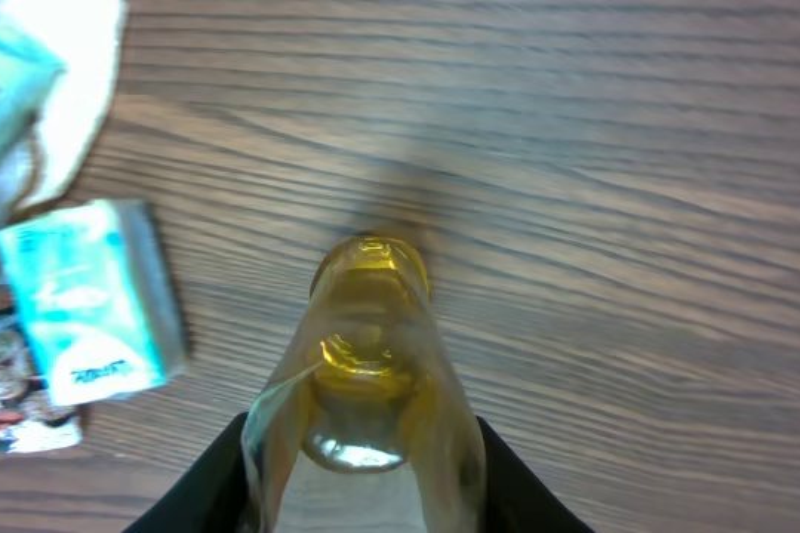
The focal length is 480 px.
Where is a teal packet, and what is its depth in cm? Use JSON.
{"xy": [80, 258], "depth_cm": 18.0}
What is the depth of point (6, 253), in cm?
18.3
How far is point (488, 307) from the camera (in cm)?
19.4
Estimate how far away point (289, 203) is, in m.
0.197
